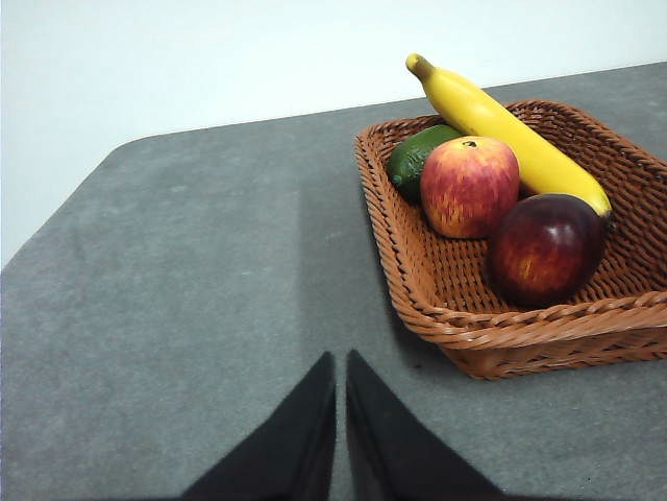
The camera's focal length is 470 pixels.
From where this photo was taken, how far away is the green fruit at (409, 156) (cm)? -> 38.4 centimeters
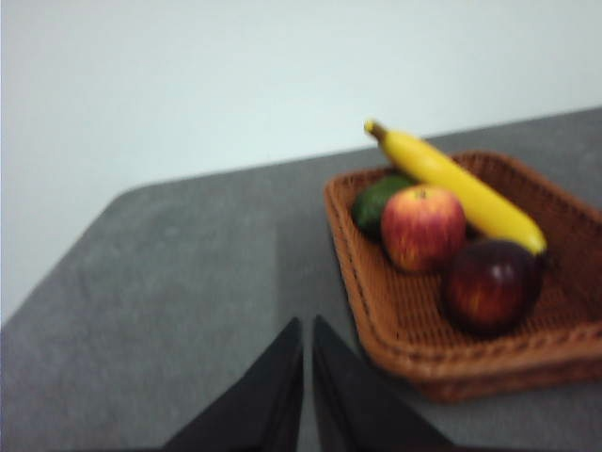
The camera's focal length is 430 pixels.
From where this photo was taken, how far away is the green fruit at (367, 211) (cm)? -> 40.0 centimeters
